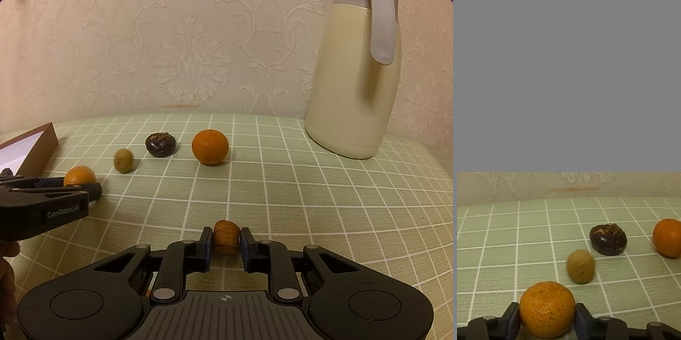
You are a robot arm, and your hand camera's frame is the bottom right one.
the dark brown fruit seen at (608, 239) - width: 0.038 meters
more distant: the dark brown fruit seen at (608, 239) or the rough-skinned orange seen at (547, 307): The dark brown fruit
